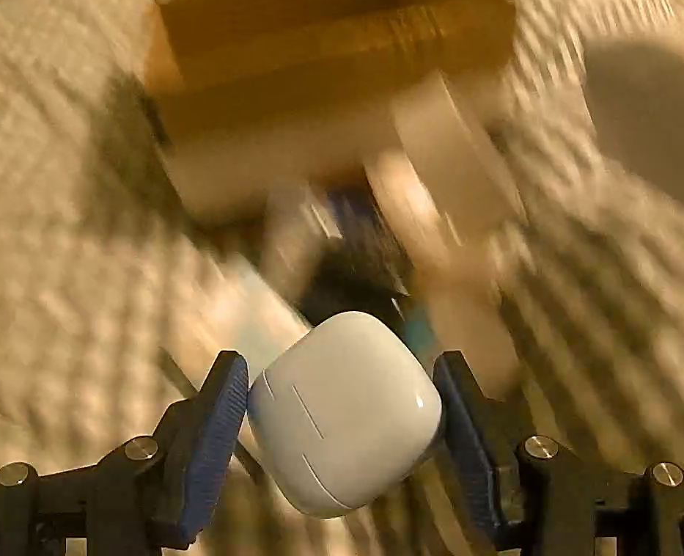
Prompt: Find the distance between point (124, 139) and the camera. Tell me briefly.
Response: Close to 0.290 m.

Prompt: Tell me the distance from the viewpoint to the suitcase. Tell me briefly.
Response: I don't see the suitcase anywhere in the frame.

Prompt: Roughly how far is the white rounded case @ (345, 414) from point (156, 50) in the actual scene? Tell me briefly.
Response: It's about 0.258 m.

Prompt: How much further away from here is point (361, 112) than point (612, 394)? Tell me briefly.
Response: Point (361, 112) is farther by 0.116 m.

